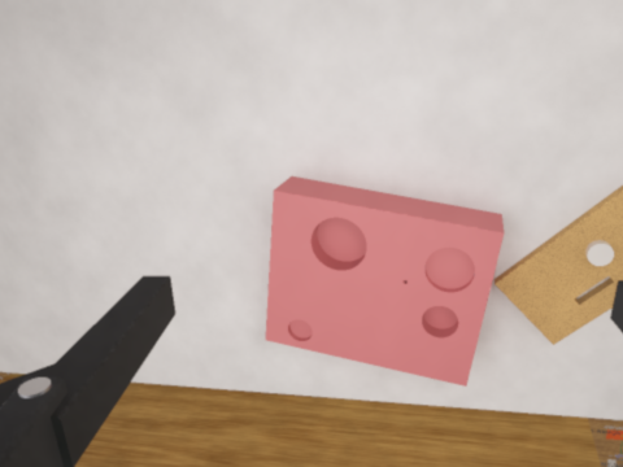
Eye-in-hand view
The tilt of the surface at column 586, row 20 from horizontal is 0°.
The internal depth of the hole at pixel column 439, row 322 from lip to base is 1.6cm.
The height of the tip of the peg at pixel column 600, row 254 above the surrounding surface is 0.8cm.
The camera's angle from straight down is 28°.
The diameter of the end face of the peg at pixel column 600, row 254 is 2.2cm.
